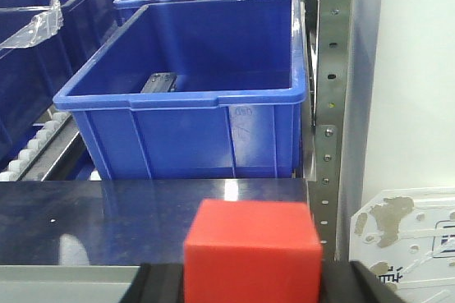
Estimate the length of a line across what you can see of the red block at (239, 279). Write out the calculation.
Physical size ≈ 3.2 cm
Endpoints: (184, 277), (318, 284)
Size in the image = sqrt((318 - 184)^2 + (284 - 277)^2) = 134 px
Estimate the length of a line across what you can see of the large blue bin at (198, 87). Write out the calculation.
Physical size ≈ 34.1 cm
Endpoints: (61, 89), (305, 86)
Size in the image = sqrt((305 - 61)^2 + (89 - 86)^2) = 244 px
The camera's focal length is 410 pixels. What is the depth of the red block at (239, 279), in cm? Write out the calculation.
Depth = focal length * physical size / size in the image = 410 * 3.2 / 134 = 9.8 cm
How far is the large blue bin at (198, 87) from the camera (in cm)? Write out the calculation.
Depth = focal length * physical size / size in the image = 410 * 34.1 / 244 = 57.3 cm
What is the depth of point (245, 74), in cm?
94.1
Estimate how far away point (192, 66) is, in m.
0.95
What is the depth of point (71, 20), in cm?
95.3
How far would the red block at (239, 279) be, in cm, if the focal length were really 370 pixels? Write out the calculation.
Depth = focal length * physical size / size in the image = 370 * 3.2 / 134 = 8.8 cm
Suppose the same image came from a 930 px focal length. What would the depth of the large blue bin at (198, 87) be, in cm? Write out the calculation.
Depth = focal length * physical size / size in the image = 930 * 34.1 / 244 = 130.0 cm
